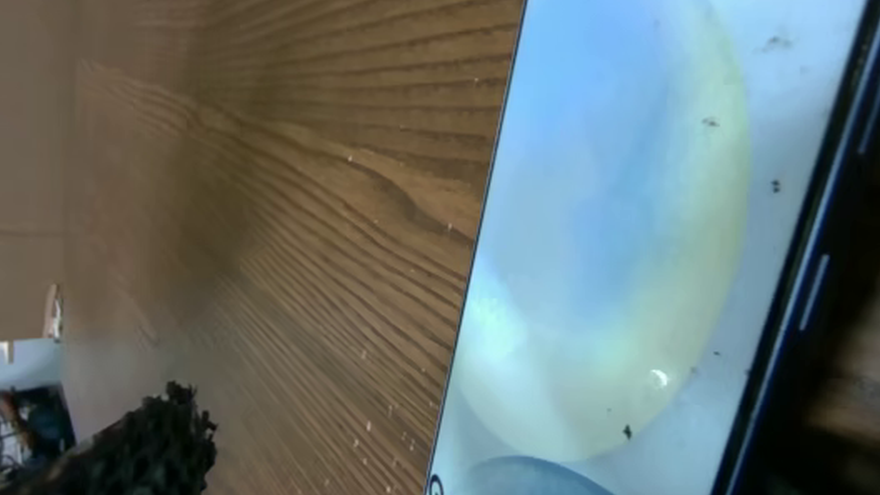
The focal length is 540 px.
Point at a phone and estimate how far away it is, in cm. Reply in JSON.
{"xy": [714, 42], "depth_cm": 8.6}
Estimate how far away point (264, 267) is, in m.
0.23
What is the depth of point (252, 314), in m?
0.24
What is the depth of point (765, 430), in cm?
8.4
